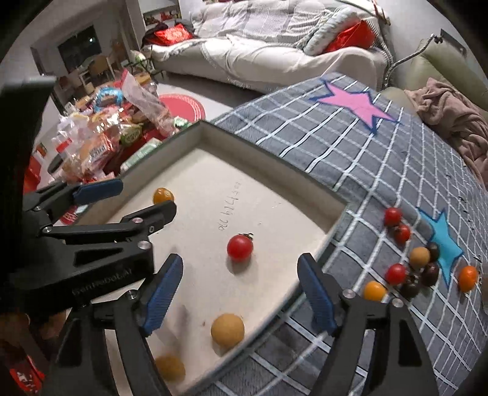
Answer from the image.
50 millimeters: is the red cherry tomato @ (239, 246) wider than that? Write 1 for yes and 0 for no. 0
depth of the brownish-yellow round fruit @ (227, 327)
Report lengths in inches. 4.5 inches
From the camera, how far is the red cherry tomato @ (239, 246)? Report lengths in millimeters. 150 millimeters
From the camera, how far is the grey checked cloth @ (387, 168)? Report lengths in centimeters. 20.9 centimeters
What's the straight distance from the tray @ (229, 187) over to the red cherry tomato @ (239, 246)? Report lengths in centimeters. 7.6 centimeters
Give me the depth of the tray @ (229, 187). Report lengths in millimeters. 204 millimeters
